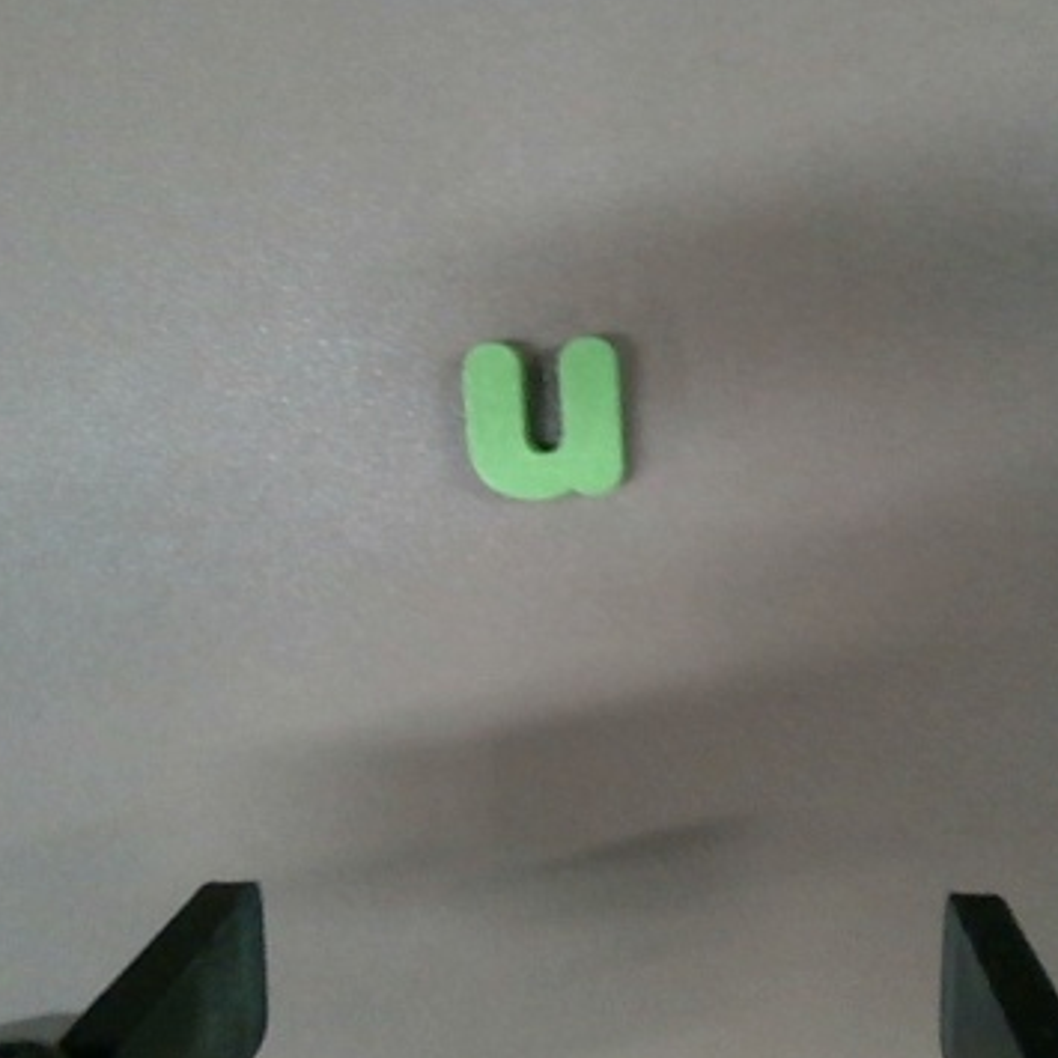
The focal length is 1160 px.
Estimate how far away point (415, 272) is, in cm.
18.1
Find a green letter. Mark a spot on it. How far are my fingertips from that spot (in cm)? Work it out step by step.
Where the fingertips would meet: at (604, 950), depth ≈ 16.4 cm
Green letter: at (585, 463), depth ≈ 17.9 cm
Ahead = object depth − fingertip depth = 17.9 − 16.4 = 1.5 cm
Right of the fingertips ≈ -0.4 cm
Down from the fingertips ≈ -7.0 cm
Total distance = √(ahead² + right² + down²) = √(1.5² + (-0.4)² + (-7.0)²) = 7.2 cm
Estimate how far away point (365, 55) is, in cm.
17.7
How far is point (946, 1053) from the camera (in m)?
0.146
